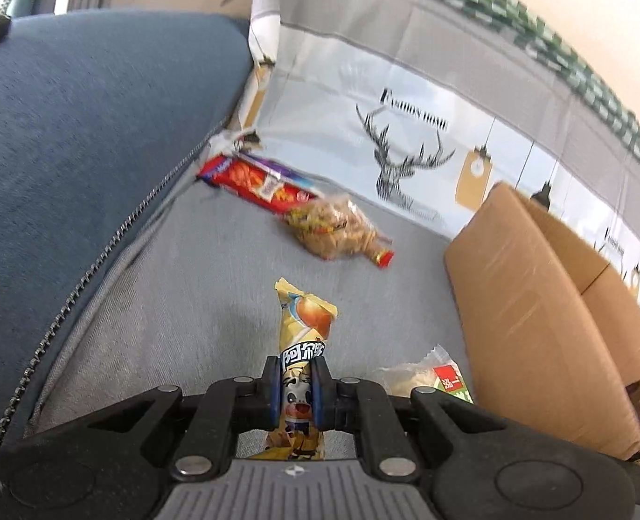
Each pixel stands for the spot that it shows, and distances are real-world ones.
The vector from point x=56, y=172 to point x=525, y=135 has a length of 0.733 meters.
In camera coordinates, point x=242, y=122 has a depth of 0.436 meters.
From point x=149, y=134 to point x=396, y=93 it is 0.477 meters.
